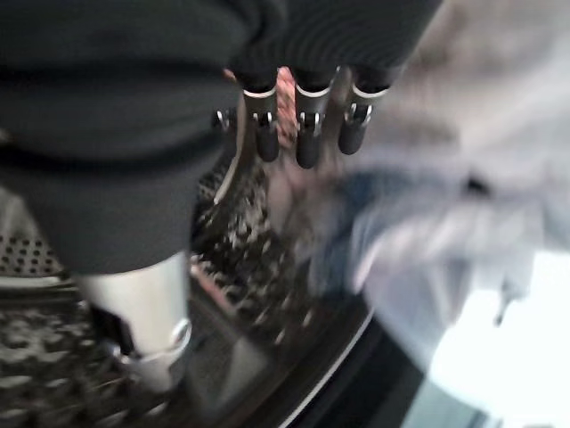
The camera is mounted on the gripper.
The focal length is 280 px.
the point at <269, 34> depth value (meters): 0.060
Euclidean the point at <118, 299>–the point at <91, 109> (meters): 0.044
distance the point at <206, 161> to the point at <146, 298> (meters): 0.037
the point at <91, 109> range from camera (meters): 0.043
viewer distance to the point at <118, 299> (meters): 0.068
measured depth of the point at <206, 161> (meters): 0.061
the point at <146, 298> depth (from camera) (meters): 0.070
